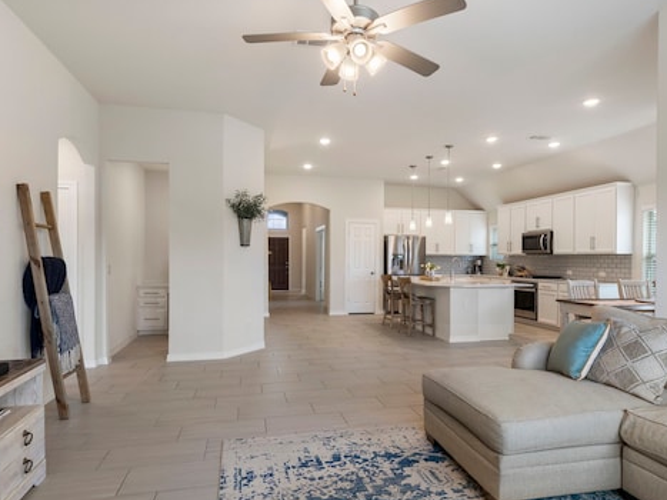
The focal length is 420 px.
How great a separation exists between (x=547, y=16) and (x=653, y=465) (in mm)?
2822

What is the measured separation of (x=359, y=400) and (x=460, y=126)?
3.76 meters

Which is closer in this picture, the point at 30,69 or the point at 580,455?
the point at 580,455

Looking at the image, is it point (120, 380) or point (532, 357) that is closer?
point (532, 357)

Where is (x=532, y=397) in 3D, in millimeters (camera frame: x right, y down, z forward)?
(1025, 763, 2129)

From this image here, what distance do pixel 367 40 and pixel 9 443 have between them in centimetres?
273

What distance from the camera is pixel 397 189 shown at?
993cm

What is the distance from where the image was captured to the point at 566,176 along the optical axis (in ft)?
24.3

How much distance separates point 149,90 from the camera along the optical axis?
4.34 m

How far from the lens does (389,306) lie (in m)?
7.82

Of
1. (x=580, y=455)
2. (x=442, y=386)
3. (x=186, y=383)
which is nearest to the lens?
(x=580, y=455)

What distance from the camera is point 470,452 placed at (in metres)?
2.17

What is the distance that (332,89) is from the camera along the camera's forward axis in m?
4.28

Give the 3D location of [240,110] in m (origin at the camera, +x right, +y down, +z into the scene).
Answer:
(-1.05, -1.58, 4.89)

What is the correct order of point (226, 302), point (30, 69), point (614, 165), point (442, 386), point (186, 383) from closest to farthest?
point (442, 386) < point (30, 69) < point (186, 383) < point (226, 302) < point (614, 165)

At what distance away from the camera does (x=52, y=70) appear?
357 centimetres

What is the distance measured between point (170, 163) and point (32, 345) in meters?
2.43

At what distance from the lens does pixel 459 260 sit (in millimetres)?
10210

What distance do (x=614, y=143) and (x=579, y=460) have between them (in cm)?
560

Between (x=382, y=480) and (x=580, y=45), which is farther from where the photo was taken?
(x=580, y=45)

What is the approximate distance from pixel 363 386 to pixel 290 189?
5.49 metres

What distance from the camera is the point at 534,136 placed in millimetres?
5914

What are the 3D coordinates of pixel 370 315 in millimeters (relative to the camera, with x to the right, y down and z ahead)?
(802, 1394, 8950)
